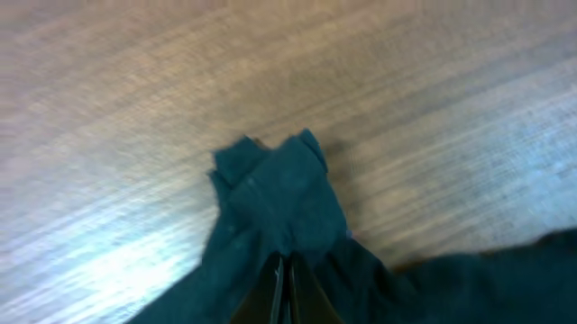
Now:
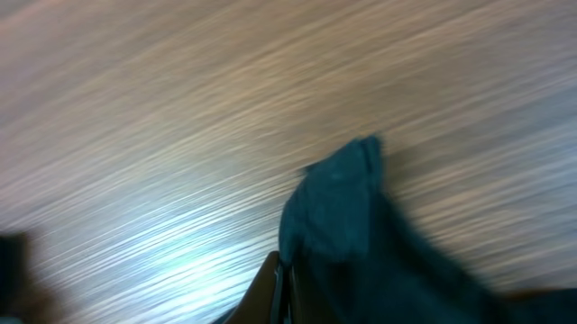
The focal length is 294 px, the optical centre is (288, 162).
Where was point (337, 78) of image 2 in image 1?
[245, 66]
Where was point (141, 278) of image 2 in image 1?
[24, 289]
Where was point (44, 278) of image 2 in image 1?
out of view
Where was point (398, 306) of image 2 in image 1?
hidden
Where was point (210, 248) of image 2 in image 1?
[109, 248]
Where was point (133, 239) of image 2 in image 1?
[16, 245]
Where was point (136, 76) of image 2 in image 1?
[20, 60]
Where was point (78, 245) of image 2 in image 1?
out of view
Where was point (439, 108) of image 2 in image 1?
[340, 96]
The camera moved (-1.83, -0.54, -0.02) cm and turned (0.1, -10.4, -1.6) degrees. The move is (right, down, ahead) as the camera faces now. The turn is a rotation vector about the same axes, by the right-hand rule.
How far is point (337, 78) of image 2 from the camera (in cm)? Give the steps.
Match in image 1: (245, 66)
Lens distortion: small
Corrected for the turn = (245, 66) rotated by (-0.1, 10.4, 1.6) degrees = (301, 67)
Parallax in x = 301 − 337 = -36 px
Pixels from centre = 301 − 288 = 13 px
Depth = (focal length × move right − pixels from centre × move ahead) ÷ parallax = (294 × (-1.83) − 13 × (-0.02)) ÷ (-36) = (-538.02 − (-0.26)) ÷ (-36) = -537.76 ÷ (-36) = 14.9 cm
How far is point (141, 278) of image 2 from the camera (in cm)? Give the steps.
Match in image 1: (24, 289)
Lens distortion: small
Corrected for the turn = (24, 289) rotated by (-0.1, 10.4, 1.6) degrees = (105, 268)
Parallax in x = 105 − 141 = -36 px
Pixels from centre = 105 − 288 = -183 px
Depth = (focal length × move right − pixels from centre × move ahead) ÷ parallax = (294 × (-1.83) − (-183) × (-0.02)) ÷ (-36) = (-538.02 − 3.66) ÷ (-36) = -541.68 ÷ (-36) = 15.0 cm
